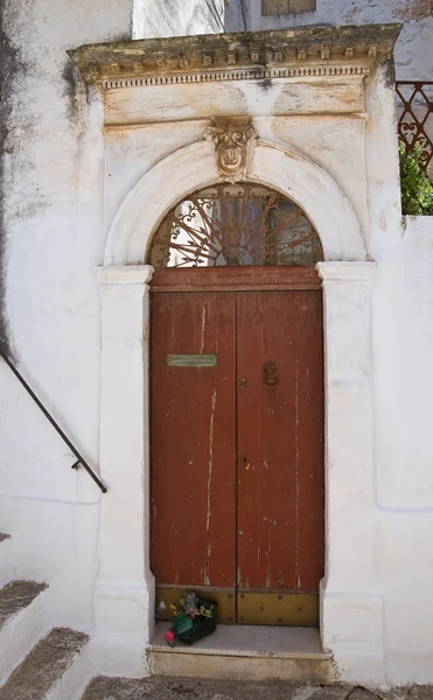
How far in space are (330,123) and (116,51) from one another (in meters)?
1.62

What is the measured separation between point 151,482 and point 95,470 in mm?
440

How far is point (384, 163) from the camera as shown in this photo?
3971 mm

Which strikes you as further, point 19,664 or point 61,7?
point 61,7

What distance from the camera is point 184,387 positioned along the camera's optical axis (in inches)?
167

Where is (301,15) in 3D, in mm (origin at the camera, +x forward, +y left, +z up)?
(7516, -1146, 4499)

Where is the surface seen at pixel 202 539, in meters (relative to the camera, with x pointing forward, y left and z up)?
(4.22, 0.11, -1.43)

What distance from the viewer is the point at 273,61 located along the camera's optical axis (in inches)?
157

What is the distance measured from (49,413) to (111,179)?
5.91 feet

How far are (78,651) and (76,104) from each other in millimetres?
3939

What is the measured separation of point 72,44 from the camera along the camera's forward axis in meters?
4.28

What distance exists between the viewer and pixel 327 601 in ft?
12.5

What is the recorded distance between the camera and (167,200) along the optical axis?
13.6 feet

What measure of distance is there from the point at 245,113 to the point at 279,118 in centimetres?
25

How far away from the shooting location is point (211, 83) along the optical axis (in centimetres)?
409

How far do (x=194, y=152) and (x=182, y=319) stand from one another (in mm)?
1224

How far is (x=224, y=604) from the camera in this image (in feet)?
13.7

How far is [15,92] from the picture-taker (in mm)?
4336

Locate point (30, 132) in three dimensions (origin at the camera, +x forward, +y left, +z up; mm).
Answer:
(4285, 1424, 1670)
